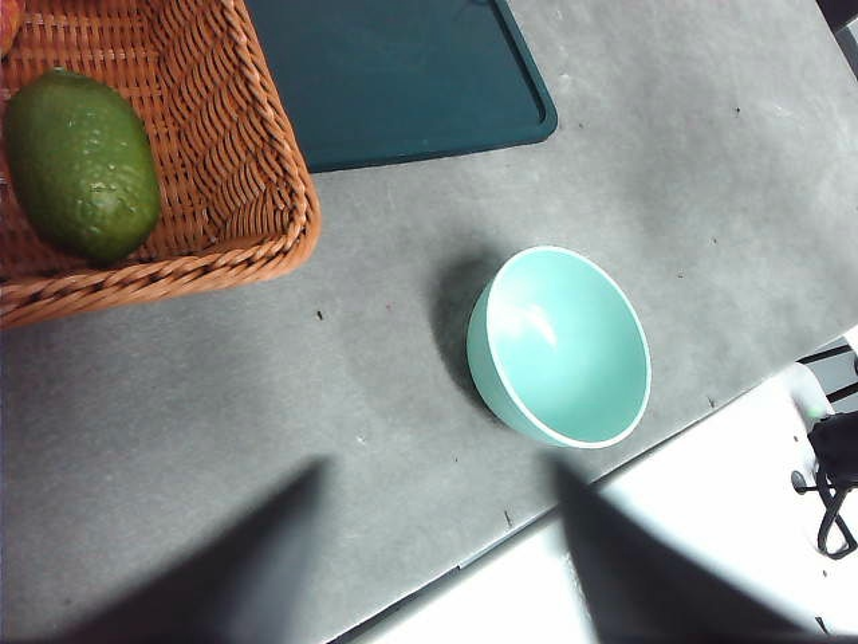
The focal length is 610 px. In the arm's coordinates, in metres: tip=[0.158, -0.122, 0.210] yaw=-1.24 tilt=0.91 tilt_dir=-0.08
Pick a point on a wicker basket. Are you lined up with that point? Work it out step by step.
Wicker basket: pixel (255, 161)
Spot straight below the gripper: (247, 554)
Offset right in the image ≈ -0.030 m
Offset up in the image ≈ 0.173 m
Image right, in the arm's axes = (cos(yaw), sin(yaw)) = (cos(-1.24), sin(-1.24)) = (0.325, -0.946)
Image up, in the arm's axes = (-sin(yaw), cos(yaw)) = (0.946, 0.325)
Move = offset right × image right + offset up × image up = -0.030 × (0.325, -0.946) + 0.173 × (0.946, 0.325) = (0.154, 0.085) m
New position = tip + move = (0.158, -0.122) + (0.154, 0.085) = (0.312, -0.037) m
Distance to move = √(0.154² + 0.085²) = 0.176 m
Lined up (within 0.02 m)? 0.176 ≥ 0.02, so no
